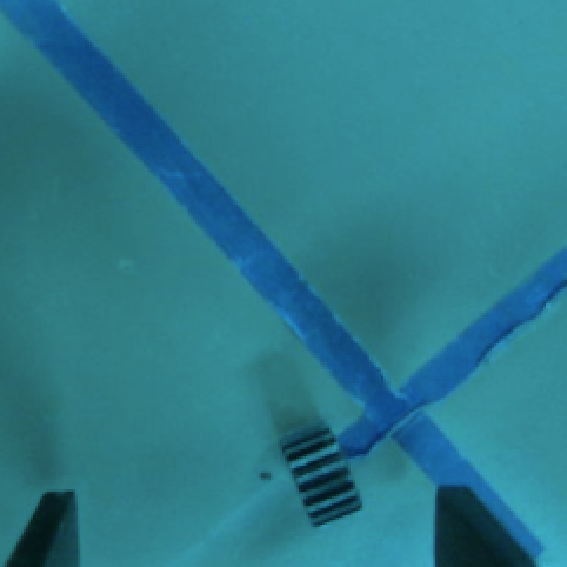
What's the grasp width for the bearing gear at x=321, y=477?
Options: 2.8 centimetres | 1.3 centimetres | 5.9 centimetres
1.3 centimetres
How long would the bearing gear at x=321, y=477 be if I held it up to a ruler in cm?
2.3 centimetres
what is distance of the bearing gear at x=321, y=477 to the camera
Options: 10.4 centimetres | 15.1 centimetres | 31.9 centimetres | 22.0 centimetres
15.1 centimetres
